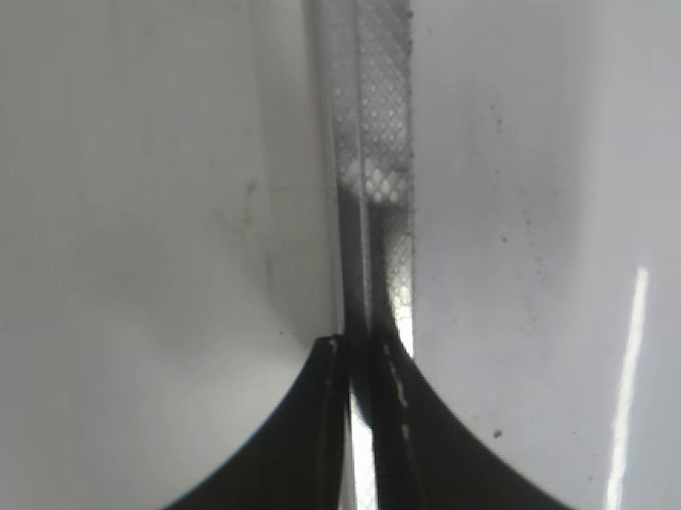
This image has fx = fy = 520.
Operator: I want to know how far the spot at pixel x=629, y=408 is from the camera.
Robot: It's 13.2 centimeters away.
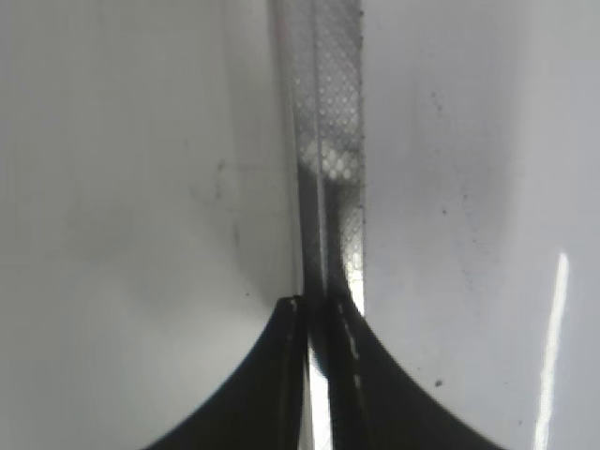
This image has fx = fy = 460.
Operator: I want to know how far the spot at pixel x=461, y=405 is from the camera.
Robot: It's 13.7 centimeters away.
